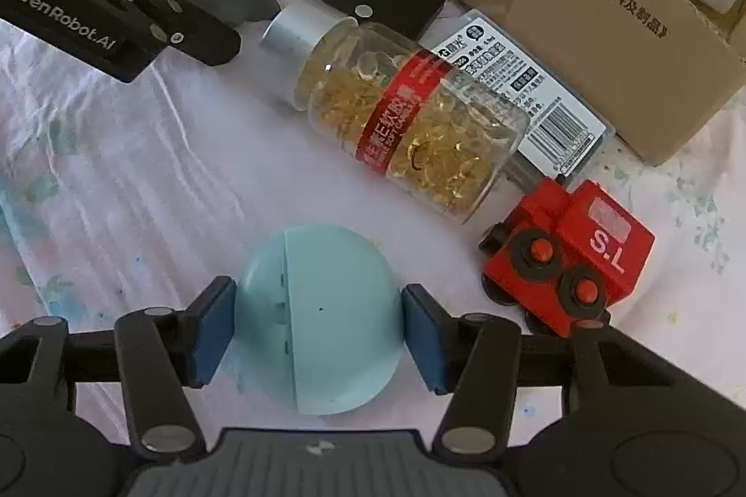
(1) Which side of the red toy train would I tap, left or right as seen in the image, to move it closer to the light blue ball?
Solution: right
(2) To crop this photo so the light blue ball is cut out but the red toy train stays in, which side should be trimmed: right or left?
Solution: left
